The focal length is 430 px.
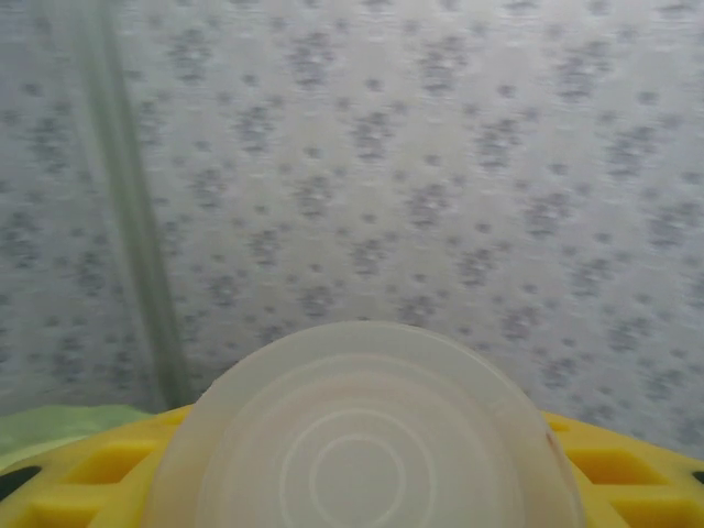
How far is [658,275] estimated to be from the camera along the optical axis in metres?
0.430

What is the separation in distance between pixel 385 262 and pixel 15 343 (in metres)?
0.344

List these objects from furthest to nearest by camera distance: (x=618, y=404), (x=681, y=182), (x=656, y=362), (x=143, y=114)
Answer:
(x=618, y=404)
(x=656, y=362)
(x=143, y=114)
(x=681, y=182)

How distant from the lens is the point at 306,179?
0.440 meters

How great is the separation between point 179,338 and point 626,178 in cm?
54.0

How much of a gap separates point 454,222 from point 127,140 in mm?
341

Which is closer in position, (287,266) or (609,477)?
(609,477)

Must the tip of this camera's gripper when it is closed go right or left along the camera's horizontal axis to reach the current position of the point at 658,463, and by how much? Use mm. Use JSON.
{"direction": "right", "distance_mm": 42}

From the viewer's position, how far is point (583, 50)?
0.351 meters

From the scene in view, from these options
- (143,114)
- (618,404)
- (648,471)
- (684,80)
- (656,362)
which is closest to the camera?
(648,471)

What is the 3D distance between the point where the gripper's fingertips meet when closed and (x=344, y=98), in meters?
0.357

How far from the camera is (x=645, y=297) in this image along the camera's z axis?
44.3cm

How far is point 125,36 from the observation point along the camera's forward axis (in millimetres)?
398

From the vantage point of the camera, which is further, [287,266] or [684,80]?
[287,266]

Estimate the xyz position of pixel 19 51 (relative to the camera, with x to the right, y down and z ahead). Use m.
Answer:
(-0.265, -0.168, 0.336)

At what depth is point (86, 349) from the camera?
17.29 inches

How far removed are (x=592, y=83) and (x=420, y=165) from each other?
0.521ft

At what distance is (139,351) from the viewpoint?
529 millimetres

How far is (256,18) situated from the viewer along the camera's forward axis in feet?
1.234

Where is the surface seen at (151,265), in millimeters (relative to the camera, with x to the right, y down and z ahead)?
(-239, 1, 499)

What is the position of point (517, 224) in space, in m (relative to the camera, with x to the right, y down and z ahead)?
(0.159, -0.039, 0.428)

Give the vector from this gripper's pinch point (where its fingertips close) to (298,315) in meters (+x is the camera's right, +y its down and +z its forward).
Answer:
(-0.072, 0.026, 0.430)

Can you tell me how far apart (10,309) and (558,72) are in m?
0.496

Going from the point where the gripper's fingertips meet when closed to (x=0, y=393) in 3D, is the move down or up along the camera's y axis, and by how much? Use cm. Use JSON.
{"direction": "down", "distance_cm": 7.0}

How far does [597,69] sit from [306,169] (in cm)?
27.2

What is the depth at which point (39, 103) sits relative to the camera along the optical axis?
1.166ft
